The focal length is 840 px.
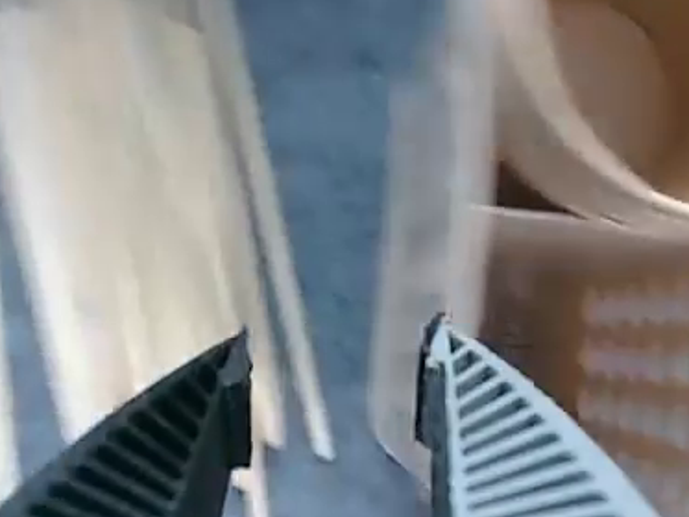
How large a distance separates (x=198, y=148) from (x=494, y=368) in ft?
0.70

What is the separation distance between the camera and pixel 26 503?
92 mm

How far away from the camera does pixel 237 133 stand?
0.31 meters

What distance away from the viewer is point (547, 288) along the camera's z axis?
0.32m

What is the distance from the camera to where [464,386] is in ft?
0.38

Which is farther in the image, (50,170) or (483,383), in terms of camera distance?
(50,170)

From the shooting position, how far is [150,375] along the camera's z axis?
30.1 centimetres

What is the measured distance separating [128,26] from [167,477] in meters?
0.24

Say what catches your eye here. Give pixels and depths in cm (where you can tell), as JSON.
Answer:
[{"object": "chopsticks", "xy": [96, 144], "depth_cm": 30.6}, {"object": "basket", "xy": [667, 348]}]

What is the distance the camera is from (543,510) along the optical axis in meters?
0.09

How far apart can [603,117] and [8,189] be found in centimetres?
22.2

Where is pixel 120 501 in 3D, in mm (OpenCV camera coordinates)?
(-25, 27, 95)

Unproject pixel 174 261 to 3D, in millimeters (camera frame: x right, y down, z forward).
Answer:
(-63, 1, 307)

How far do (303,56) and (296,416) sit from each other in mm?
136

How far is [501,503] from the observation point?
9.5 centimetres

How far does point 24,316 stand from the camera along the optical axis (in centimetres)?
30.0
